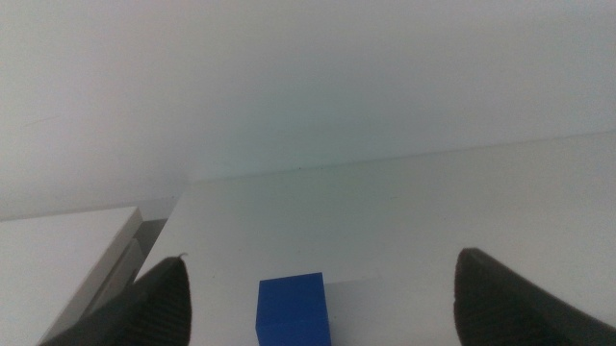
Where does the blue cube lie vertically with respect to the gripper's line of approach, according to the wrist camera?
Down by 0.135 meters
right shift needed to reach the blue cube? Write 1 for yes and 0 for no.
0
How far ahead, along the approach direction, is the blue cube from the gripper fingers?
Approximately 0.153 meters
